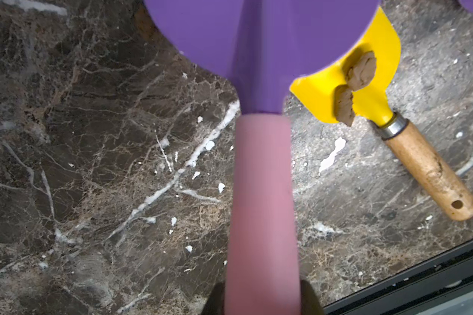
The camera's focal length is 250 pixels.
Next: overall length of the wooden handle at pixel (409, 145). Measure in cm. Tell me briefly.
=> Around 7.7 centimeters long.
